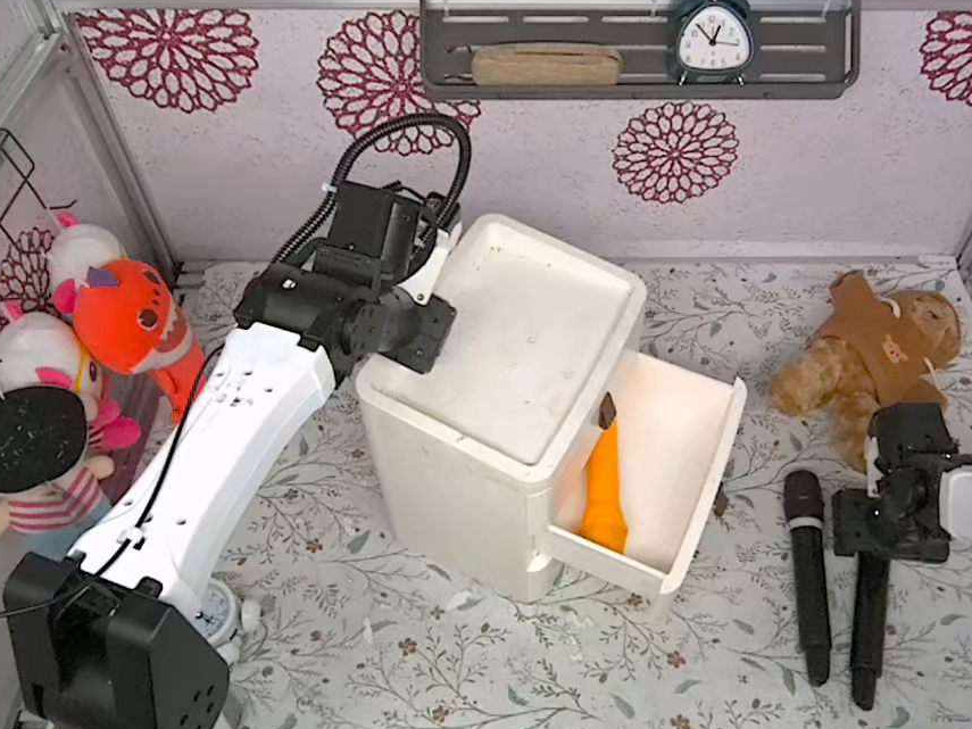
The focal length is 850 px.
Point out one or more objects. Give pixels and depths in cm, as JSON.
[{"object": "white plastic drawer cabinet", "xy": [467, 457], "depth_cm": 73.7}]
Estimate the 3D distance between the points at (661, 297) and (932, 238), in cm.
42.7
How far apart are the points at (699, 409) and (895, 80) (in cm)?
51.0
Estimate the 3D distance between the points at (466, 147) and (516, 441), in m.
0.260
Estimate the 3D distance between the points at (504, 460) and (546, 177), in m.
0.560
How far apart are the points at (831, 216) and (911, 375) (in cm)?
29.8
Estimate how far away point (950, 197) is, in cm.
120.4
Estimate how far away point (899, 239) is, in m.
1.269
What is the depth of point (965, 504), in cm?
65.7
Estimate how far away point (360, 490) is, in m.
1.002
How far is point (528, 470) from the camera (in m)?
0.731
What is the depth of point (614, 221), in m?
1.243
